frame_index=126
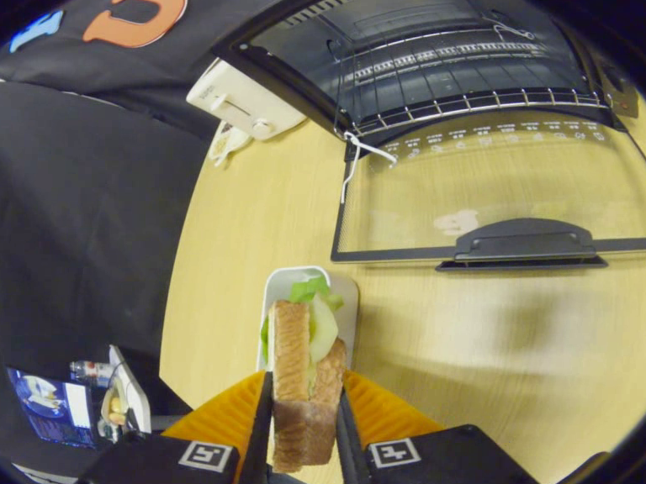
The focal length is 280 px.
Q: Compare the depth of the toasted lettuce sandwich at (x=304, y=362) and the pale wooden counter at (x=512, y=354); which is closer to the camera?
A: The toasted lettuce sandwich.
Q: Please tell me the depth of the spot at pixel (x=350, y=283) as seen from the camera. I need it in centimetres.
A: 19.8 cm.
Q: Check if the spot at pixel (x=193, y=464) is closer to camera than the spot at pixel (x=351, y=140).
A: Yes.
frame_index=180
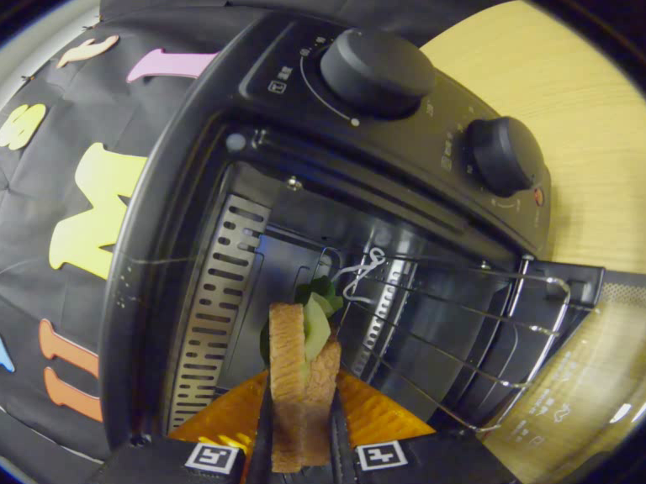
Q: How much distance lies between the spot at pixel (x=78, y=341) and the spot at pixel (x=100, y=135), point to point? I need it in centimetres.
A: 61.1 cm.
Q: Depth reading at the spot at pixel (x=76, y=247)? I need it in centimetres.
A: 45.9 cm.
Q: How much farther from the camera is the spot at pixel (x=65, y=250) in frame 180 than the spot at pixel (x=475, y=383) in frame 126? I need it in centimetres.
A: 32.1 cm.
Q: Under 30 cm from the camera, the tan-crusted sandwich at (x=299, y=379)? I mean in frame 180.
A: Yes.
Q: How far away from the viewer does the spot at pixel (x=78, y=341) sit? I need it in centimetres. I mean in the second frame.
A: 42.3 cm.
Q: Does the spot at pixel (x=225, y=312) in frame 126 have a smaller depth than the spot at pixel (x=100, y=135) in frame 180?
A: Yes.
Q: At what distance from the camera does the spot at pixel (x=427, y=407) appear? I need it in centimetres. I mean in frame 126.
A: 14.2 cm.
